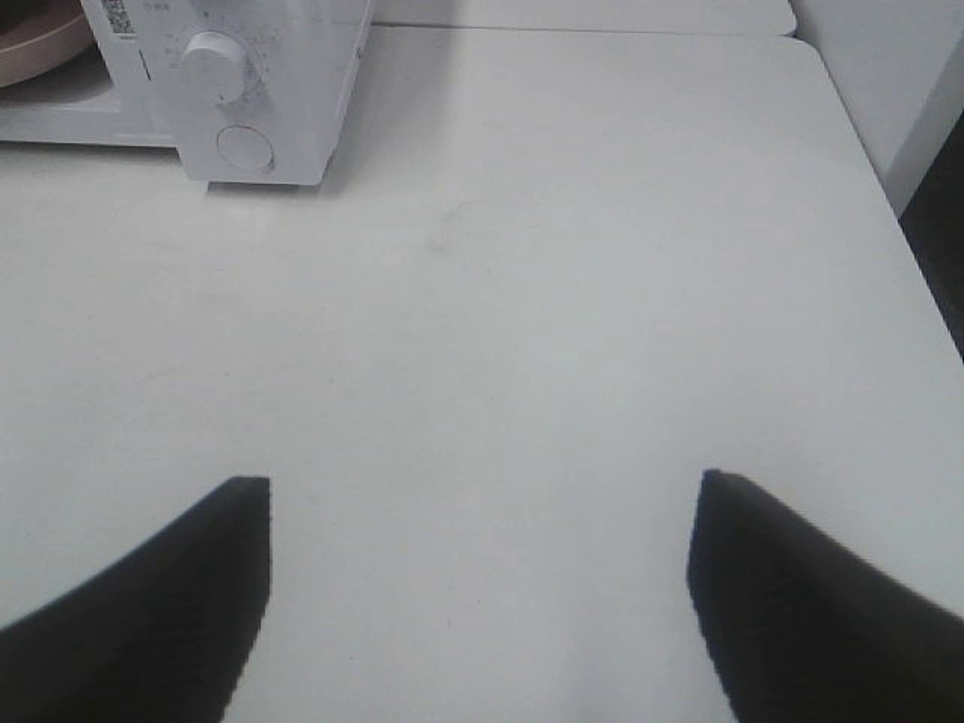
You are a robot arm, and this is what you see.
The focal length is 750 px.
Before the grasp: does the round button @ 219,71 fit within a 5.6 cm grip aperture? (yes/no)

Yes.

What's the camera depth reading for the round button @ 219,71? Reply in plain English.

It's 43.4 cm away.

